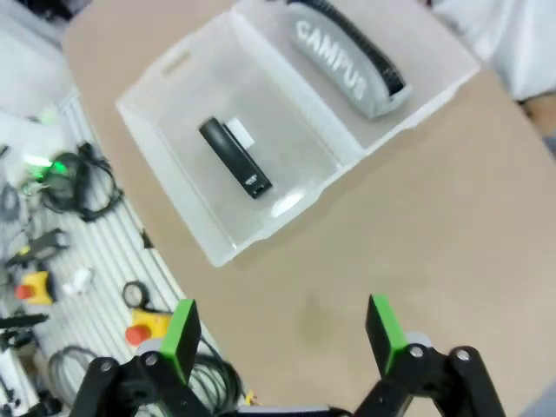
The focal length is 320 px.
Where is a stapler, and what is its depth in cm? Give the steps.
Pixel: (234, 155)
Opposite edges: (206, 121), (263, 193)
Apparent size = √((263 − 206)² + (193 − 121)²) = 92 px
True size ≈ 12.1 cm
Depth = focal length × true size / apparent size = 320 × 12.1 / 92 = 42.1 cm
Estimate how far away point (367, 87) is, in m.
0.358
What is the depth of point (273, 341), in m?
0.417
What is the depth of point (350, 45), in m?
0.338
